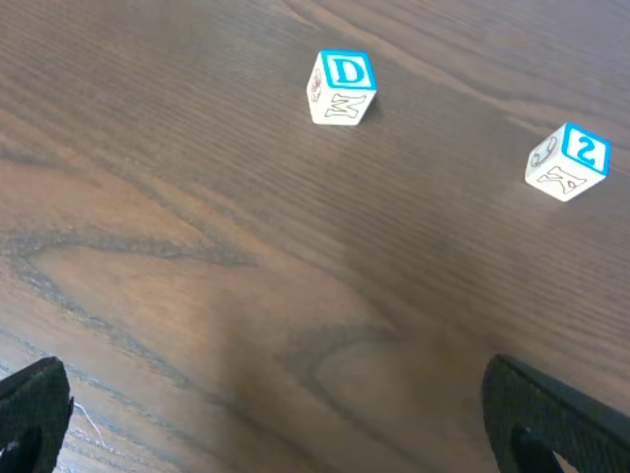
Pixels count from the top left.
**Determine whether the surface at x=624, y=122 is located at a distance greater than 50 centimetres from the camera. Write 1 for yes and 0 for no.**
0

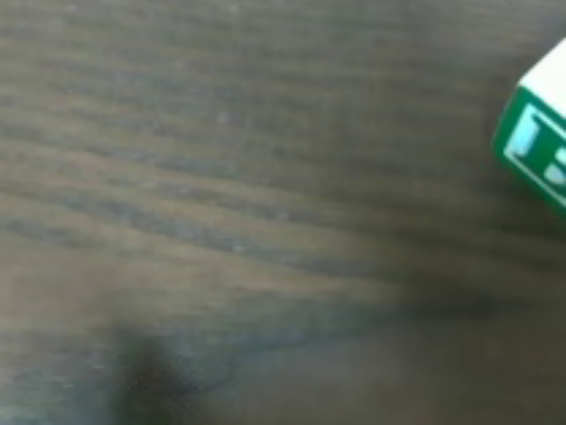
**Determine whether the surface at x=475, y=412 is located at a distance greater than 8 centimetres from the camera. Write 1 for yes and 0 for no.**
1

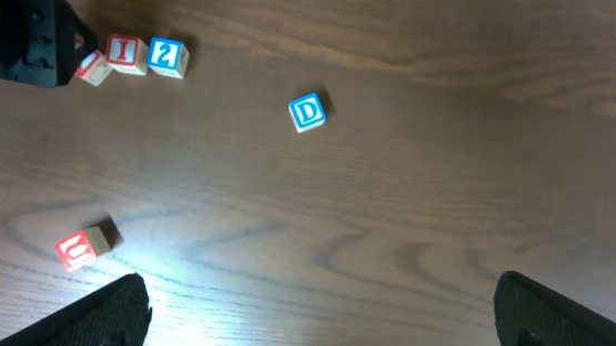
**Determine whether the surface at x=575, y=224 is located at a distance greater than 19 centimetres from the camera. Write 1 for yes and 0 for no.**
1

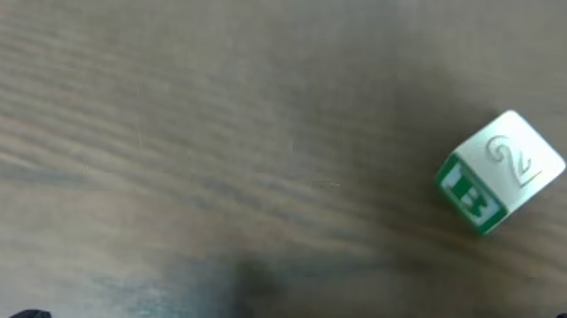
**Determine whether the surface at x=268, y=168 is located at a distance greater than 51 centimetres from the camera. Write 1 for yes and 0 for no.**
0

